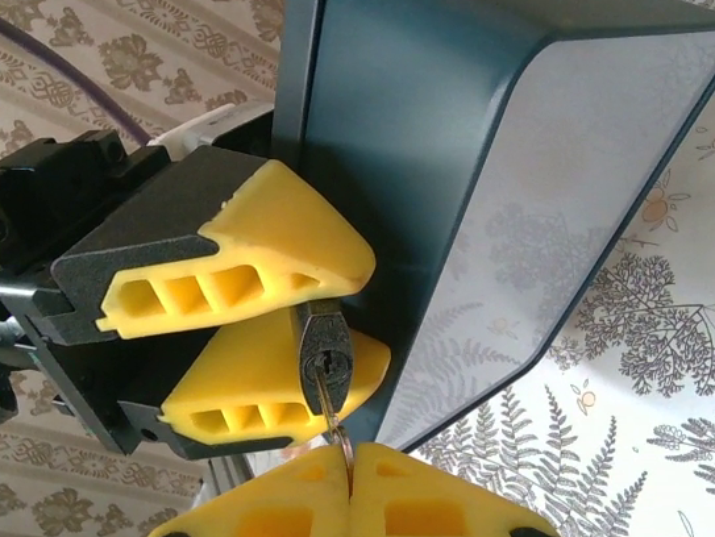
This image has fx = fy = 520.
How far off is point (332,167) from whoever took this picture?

~0.143 meters

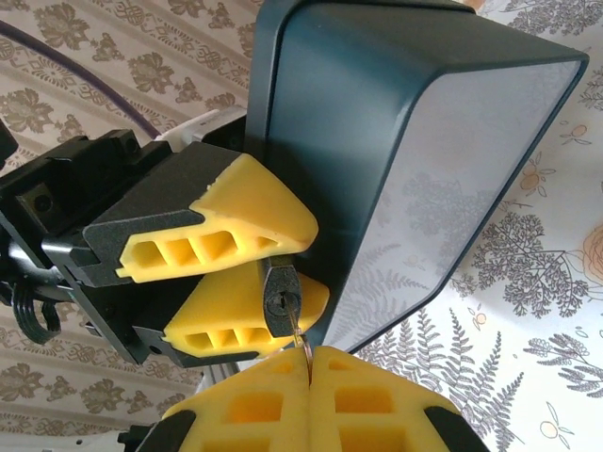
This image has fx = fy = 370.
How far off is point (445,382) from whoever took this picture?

~0.257 meters

